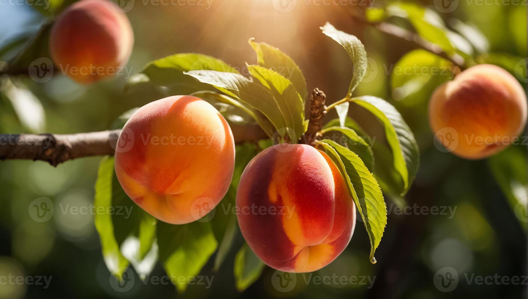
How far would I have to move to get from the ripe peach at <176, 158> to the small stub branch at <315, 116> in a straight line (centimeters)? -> 9.2 cm
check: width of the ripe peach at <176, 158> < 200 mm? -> Yep
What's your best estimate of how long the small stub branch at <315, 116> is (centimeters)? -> 3.4 cm
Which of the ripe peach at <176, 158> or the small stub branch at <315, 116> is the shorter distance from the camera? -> The ripe peach
